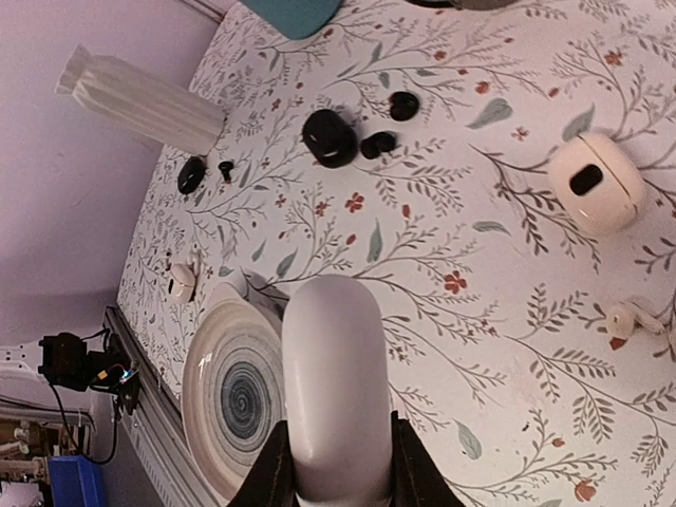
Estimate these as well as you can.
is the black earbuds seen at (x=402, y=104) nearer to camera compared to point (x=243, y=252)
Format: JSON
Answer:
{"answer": true}
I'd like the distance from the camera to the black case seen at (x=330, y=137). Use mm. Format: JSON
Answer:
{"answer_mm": 279}
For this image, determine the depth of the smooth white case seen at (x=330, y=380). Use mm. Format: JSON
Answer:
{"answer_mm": 70}
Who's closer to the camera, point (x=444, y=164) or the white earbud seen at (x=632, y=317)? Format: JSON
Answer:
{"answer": "white earbud seen at (x=632, y=317)"}
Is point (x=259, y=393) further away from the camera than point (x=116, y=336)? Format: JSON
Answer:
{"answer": false}
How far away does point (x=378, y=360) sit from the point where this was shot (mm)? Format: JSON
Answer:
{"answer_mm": 75}
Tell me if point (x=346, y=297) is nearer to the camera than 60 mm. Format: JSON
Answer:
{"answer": false}
